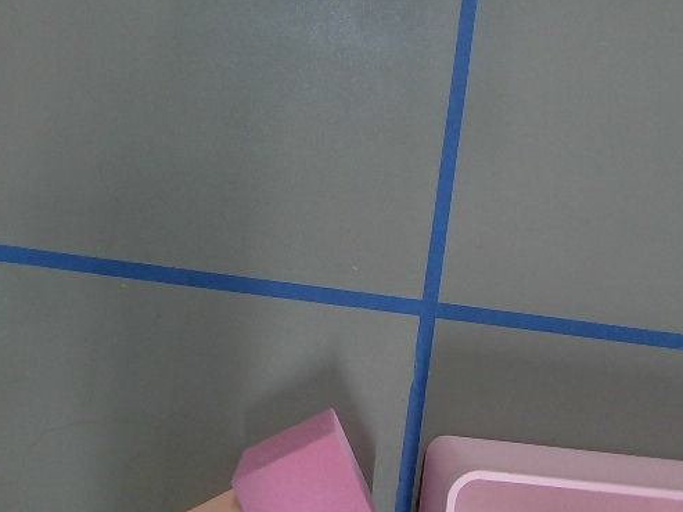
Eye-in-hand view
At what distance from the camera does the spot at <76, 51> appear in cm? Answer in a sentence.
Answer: The distance between the camera and the spot at <76, 51> comes out to 39.7 centimetres.
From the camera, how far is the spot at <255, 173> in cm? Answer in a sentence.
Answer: By my estimate, the spot at <255, 173> is 40.3 centimetres from the camera.
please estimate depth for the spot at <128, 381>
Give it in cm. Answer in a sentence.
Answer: The scene depth at the spot at <128, 381> is 39.7 centimetres.
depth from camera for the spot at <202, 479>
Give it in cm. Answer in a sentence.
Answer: The distance between the camera and the spot at <202, 479> comes out to 40.0 centimetres.
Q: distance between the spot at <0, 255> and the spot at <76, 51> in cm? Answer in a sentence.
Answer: Measured point to point, the spot at <0, 255> and the spot at <76, 51> are 13.3 centimetres apart.
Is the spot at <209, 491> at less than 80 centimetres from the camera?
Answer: yes
